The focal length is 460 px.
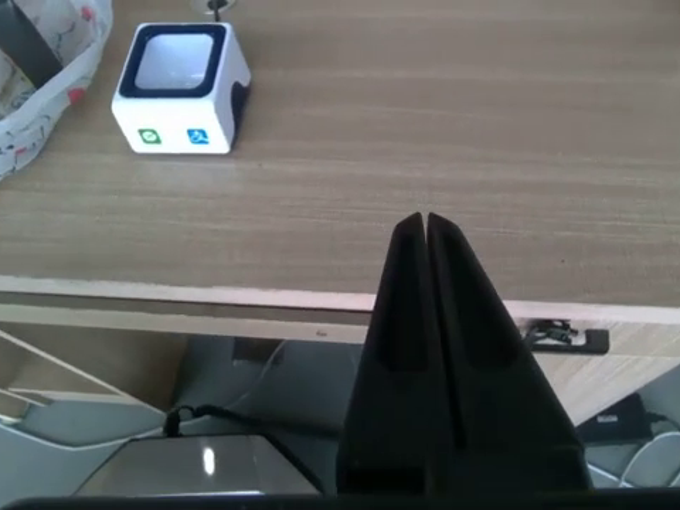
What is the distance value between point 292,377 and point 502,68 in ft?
2.62

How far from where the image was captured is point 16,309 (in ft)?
1.73

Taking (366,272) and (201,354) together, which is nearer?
(366,272)

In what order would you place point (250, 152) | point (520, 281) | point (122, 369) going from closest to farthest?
1. point (520, 281)
2. point (250, 152)
3. point (122, 369)

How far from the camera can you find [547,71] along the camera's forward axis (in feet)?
1.61

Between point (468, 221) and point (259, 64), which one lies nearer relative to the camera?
point (468, 221)

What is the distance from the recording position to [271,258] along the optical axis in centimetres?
39.3

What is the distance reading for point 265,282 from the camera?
38.2cm

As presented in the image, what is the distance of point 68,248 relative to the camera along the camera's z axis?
1.362 ft

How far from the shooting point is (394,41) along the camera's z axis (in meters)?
0.54

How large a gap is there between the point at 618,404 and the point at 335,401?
25.16 inches

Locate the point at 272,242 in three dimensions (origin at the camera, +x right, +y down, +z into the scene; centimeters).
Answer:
(-5.6, -1.1, 40.1)

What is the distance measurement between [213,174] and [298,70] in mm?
168

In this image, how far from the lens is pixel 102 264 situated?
40.4 cm

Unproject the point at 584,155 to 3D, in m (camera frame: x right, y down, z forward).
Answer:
(0.236, -0.097, 0.425)

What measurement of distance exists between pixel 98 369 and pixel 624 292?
83.4 centimetres

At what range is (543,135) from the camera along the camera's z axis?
1.452 feet

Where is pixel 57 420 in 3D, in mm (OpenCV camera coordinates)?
(-621, 365, 1080)

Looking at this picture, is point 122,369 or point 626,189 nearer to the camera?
point 626,189

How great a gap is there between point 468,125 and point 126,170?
0.34 metres

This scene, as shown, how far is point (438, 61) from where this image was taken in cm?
51.4

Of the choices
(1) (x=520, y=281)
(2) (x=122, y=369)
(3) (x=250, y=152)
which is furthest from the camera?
(2) (x=122, y=369)

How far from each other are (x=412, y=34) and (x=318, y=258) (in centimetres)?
32.6
